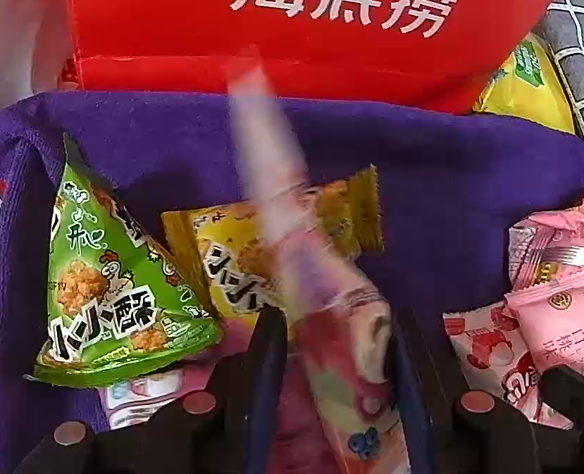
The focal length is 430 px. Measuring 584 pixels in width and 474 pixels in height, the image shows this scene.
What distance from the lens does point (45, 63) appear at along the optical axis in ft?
0.58

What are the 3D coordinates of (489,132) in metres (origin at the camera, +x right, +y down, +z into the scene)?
(0.113, -0.060, 0.226)

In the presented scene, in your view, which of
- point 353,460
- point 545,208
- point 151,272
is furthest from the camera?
point 545,208

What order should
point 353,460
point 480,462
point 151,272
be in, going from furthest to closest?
point 151,272, point 353,460, point 480,462

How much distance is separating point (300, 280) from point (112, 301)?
0.202 ft

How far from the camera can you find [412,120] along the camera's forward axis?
0.21 metres

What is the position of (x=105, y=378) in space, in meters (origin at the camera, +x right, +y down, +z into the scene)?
(-0.062, 0.047, 0.128)

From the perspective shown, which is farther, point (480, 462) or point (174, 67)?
point (174, 67)

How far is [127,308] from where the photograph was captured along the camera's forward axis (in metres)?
0.13

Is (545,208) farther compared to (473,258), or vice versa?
(545,208)

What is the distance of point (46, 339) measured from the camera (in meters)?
0.14

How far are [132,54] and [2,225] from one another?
8.8cm

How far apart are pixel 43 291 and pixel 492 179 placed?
0.24 meters

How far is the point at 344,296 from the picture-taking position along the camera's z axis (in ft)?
0.35

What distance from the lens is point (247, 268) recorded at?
14.6 centimetres

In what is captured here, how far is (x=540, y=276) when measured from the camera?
17.7cm

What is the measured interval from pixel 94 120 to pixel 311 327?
0.13m

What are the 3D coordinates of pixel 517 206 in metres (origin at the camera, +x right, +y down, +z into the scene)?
(0.135, -0.017, 0.235)

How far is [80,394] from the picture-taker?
14.2 cm

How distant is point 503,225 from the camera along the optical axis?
0.23m

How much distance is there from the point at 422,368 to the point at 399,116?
15.1cm

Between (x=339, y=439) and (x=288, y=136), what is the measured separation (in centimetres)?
13.9

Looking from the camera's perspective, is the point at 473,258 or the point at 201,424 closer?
the point at 201,424
